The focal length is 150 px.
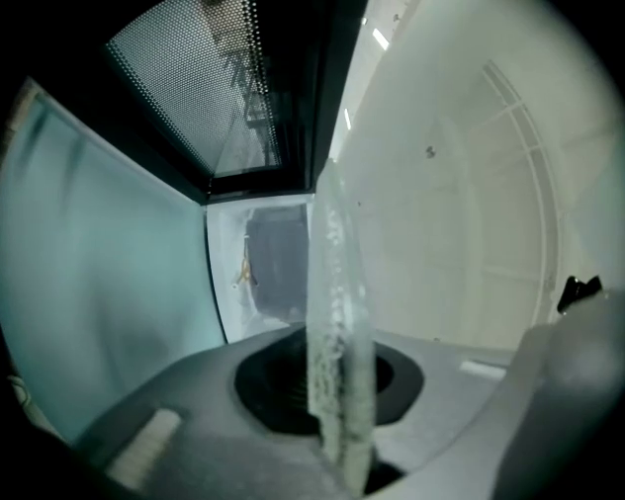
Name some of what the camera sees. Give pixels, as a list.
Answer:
- plate [335,295]

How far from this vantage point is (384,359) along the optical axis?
0.060 m

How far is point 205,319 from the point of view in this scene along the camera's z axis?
284mm

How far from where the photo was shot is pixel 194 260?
0.895 feet

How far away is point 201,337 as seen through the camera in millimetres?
259

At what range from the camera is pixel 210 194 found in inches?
9.67

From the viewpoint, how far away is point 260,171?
23.0 cm

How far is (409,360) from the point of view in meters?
0.053
